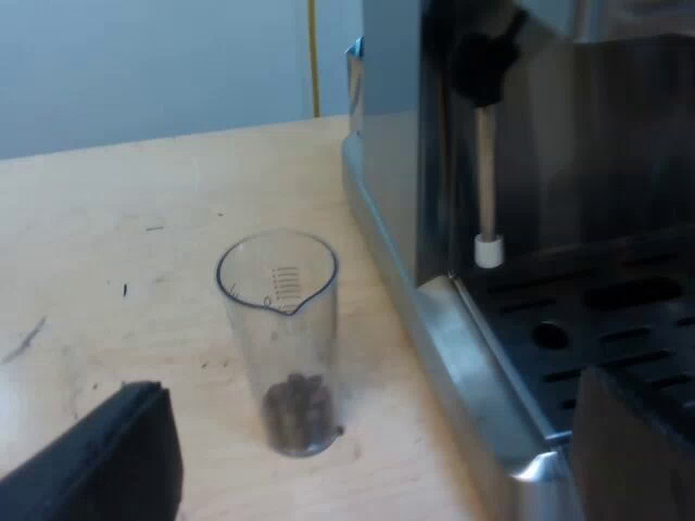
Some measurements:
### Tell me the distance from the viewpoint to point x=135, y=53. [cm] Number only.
90.8

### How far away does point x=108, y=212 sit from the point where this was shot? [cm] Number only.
51.1

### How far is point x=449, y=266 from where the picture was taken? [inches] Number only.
14.1

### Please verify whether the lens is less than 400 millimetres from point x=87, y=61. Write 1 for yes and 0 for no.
0

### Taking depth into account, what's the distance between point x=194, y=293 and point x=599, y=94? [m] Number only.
0.271

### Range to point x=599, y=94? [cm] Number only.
31.7

